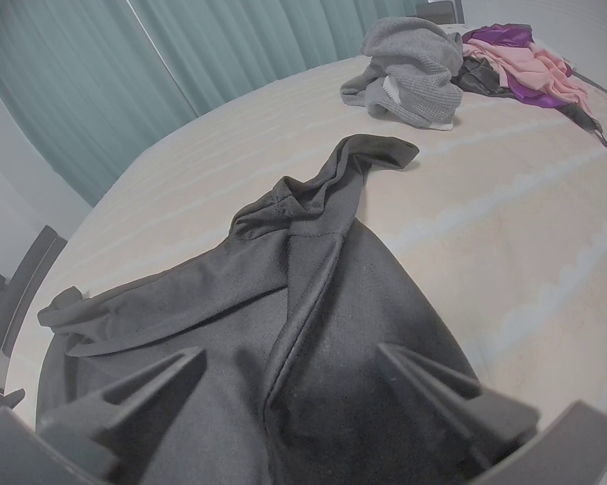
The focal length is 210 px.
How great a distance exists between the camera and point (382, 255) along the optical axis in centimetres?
11.5

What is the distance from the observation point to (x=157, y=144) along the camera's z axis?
0.933 meters

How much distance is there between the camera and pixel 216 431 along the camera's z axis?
0.078 m

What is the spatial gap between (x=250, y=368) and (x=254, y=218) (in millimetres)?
97

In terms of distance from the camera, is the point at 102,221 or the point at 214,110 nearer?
the point at 102,221

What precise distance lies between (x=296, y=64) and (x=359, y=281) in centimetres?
146.5

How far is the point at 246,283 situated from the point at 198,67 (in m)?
1.535

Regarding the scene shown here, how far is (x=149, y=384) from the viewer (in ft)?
0.176

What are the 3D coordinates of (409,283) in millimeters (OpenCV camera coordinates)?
(55, 21, 101)

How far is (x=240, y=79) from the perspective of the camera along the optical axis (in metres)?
1.073

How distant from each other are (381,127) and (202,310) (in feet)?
0.866

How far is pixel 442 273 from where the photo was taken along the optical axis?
10.5 cm

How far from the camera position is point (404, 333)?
8.8 cm

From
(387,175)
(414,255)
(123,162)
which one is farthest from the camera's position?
(123,162)

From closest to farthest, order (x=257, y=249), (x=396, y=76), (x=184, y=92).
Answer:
1. (x=257, y=249)
2. (x=396, y=76)
3. (x=184, y=92)

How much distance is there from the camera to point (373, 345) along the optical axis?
0.289 feet

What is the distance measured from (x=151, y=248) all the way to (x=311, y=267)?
8.39 inches

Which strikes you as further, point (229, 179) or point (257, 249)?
point (229, 179)

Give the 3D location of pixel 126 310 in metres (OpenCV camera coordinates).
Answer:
(-0.150, 0.058, 0.135)

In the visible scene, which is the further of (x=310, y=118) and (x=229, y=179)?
(x=310, y=118)

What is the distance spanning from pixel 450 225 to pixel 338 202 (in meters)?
0.076

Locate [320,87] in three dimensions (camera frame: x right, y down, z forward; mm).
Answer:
(49, -392, 453)

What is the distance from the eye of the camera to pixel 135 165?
77.5 cm
